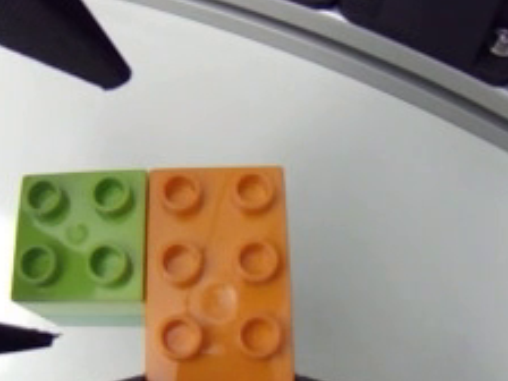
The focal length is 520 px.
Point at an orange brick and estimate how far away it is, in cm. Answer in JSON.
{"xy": [218, 264], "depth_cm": 11.5}
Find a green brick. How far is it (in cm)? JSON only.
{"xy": [82, 209], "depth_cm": 12.0}
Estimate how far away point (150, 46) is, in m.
0.246
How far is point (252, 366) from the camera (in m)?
0.108
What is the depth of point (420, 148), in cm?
21.9
